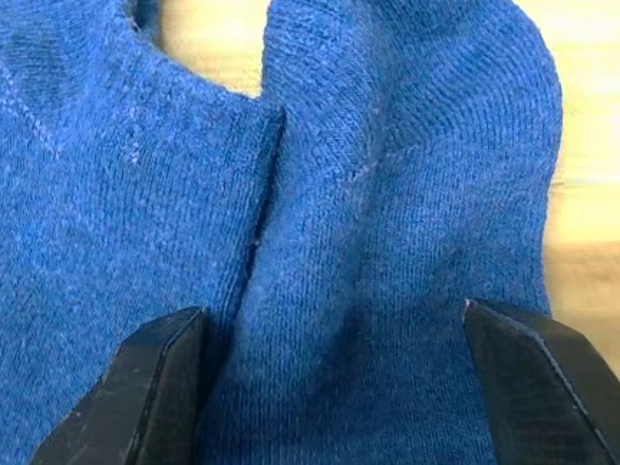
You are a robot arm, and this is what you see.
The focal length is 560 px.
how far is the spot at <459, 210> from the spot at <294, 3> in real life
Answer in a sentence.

The segment joining the spot at <294, 3> and the spot at <459, 210> has a length of 4.8 centimetres.

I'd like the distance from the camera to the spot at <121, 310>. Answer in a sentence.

The spot at <121, 310> has a depth from the camera of 9.5 centimetres.

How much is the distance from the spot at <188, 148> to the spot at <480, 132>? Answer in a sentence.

The estimated distance from the spot at <480, 132> to the spot at <188, 148> is 5.4 centimetres.

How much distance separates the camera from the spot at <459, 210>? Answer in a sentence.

In this image, the depth of the spot at <459, 210> is roughly 10.2 centimetres.

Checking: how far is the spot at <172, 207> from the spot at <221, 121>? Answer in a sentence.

In the real scene, the spot at <172, 207> and the spot at <221, 121> are separated by 1.7 centimetres, point to point.

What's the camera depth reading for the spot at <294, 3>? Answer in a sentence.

The spot at <294, 3> appears at a camera distance of 10.4 centimetres.

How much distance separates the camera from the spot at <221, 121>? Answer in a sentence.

From the lens, the spot at <221, 121> is about 9.9 centimetres away.

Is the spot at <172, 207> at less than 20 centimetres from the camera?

yes

